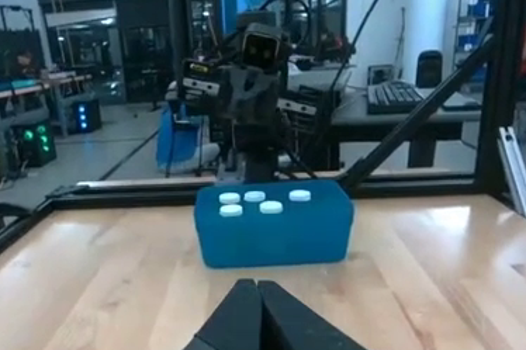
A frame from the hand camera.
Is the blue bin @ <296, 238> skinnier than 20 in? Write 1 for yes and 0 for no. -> 1
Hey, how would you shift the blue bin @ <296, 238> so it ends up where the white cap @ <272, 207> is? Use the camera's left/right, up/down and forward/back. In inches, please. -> left: 1.0 in, then up: 1.4 in, then forward: 0.8 in
